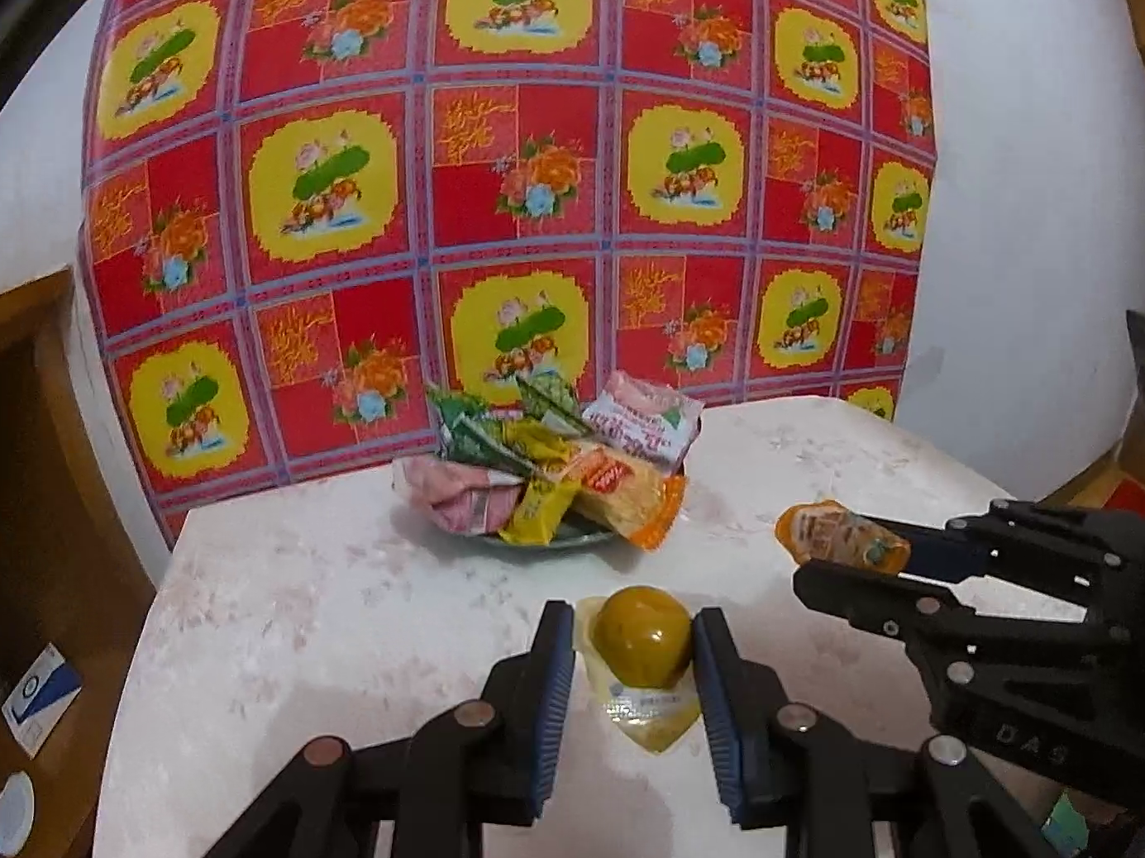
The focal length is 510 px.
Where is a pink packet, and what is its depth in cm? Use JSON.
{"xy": [468, 500], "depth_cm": 24.8}
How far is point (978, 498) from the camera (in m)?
0.33
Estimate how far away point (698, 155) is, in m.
0.37
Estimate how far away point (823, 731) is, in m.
0.07
